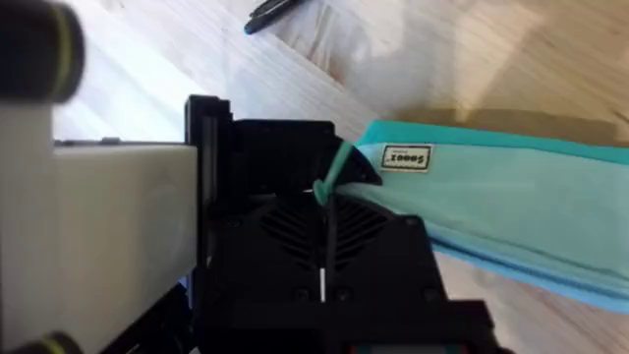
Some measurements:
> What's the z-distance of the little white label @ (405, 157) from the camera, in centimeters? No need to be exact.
24 centimeters
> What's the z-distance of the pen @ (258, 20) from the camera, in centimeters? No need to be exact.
30 centimeters
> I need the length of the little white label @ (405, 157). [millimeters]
31 millimeters
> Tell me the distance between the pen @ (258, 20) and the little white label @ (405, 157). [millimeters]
170 millimeters
